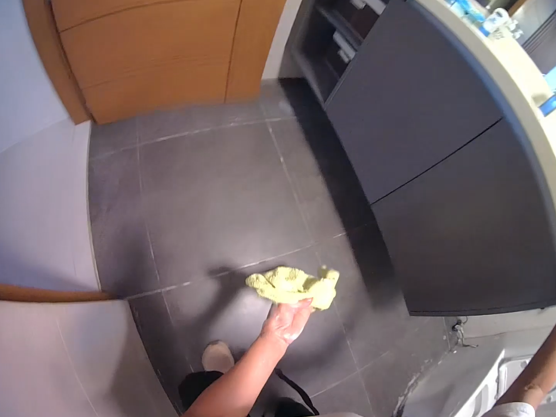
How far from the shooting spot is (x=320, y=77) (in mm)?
927

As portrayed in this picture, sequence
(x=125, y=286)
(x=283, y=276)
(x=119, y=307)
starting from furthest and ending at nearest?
(x=125, y=286) > (x=119, y=307) > (x=283, y=276)

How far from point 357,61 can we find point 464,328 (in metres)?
1.458

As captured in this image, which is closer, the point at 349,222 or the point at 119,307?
the point at 119,307

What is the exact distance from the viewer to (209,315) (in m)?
0.765

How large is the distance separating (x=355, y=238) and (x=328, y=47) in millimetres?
857

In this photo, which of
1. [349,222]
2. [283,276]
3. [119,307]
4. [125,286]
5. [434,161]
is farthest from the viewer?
[349,222]

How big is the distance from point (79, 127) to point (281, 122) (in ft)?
3.417

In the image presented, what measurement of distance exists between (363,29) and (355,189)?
617 mm

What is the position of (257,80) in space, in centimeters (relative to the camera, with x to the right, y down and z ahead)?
(-9.9, -58.0, 97.3)

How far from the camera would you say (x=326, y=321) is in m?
0.885

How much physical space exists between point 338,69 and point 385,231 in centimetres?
75.9

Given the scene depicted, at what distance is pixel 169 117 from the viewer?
0.956 metres

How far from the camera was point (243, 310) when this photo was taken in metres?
0.800

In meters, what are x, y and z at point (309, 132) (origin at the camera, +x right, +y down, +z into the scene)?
(0.146, -0.355, 1.067)

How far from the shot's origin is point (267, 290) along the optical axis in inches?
15.50

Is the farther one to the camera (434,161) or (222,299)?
(222,299)

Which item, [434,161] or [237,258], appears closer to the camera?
[434,161]

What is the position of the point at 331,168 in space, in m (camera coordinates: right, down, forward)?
(0.226, -0.168, 0.989)

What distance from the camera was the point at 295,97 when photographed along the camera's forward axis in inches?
44.52

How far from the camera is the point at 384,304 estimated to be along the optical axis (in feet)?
3.037

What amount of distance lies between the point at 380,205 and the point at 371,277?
386 millimetres

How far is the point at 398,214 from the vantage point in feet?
2.124
